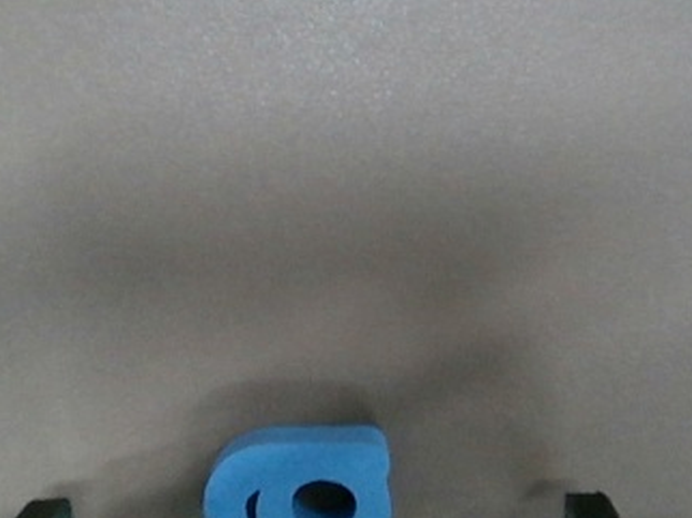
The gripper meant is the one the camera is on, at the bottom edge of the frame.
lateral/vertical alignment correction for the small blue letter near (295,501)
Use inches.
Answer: left by 0.2 inches, up by 0.3 inches
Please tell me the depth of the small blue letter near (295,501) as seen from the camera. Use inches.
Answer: 6.0 inches
